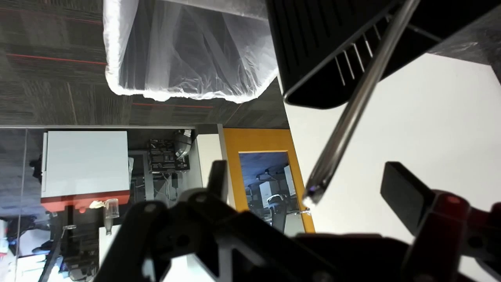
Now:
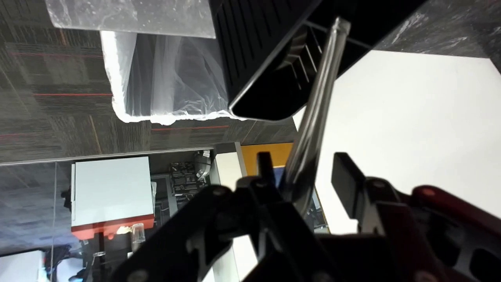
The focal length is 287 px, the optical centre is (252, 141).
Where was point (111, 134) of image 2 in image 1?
[89, 105]
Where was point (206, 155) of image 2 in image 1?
[187, 134]
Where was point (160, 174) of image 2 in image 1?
[138, 150]
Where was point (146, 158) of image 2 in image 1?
[125, 133]
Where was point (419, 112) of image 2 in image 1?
[415, 112]
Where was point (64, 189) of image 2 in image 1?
[33, 158]
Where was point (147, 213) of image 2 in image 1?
[123, 189]
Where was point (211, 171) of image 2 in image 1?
[191, 151]
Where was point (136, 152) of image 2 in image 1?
[115, 125]
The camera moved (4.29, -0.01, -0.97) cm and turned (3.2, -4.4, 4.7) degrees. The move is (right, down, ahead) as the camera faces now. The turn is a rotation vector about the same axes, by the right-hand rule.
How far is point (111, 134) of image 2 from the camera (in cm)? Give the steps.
Match in image 1: (89, 105)
Lens distortion: small
Corrected for the turn = (89, 105) rotated by (-3.2, 4.4, -4.7) degrees = (116, 134)
Shift in x = 116 - 111 = 5 px, too small to triangulate
Depth by eye ≈ 217.3 cm
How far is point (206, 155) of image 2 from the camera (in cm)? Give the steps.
Match in image 1: (187, 134)
Lens distortion: small
Corrected for the turn = (187, 134) rotated by (-3.2, 4.4, -4.7) degrees = (210, 154)
Shift in x = 210 - 206 = 4 px, too small to triangulate
Depth by eye ≈ 280.0 cm
